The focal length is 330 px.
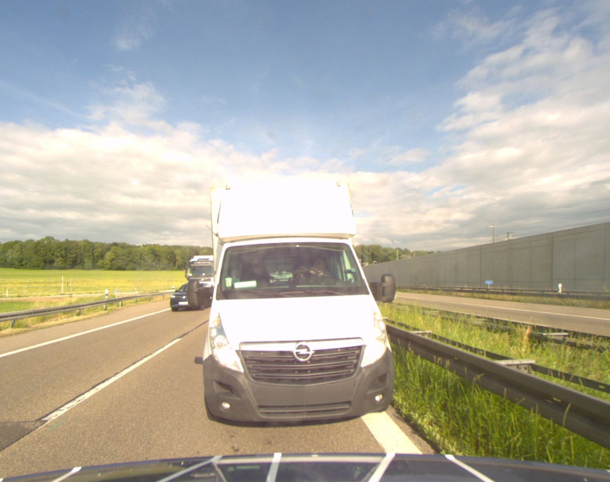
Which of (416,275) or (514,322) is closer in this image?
(514,322)

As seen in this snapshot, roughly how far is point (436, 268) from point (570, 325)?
133ft

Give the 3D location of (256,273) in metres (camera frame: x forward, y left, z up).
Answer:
(5.13, 0.79, -0.51)

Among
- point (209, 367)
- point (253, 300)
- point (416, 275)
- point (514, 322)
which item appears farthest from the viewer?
point (416, 275)

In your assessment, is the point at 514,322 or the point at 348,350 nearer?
the point at 348,350

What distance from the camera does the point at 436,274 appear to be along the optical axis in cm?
5183

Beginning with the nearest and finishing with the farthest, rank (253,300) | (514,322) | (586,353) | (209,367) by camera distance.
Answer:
1. (209,367)
2. (253,300)
3. (586,353)
4. (514,322)

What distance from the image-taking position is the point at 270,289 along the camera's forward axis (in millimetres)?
4499

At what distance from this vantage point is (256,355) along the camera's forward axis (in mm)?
2841

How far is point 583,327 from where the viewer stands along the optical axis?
12.1 m

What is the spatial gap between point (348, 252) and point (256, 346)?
209cm

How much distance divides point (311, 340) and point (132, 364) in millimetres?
5428

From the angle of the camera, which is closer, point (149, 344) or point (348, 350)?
point (348, 350)

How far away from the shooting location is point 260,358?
2.87 m

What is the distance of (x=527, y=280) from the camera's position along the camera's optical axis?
34134 mm

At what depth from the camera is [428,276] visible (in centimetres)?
5418

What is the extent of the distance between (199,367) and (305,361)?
44.5 inches

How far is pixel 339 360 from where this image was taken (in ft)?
9.50

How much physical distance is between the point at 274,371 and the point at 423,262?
2237 inches

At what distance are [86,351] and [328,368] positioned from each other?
27.0ft

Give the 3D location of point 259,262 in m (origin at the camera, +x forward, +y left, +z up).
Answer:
(4.23, 0.60, -0.27)

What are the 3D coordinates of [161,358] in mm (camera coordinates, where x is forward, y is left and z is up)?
(7056, 3274, -2635)

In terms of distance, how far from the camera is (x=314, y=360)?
286 centimetres
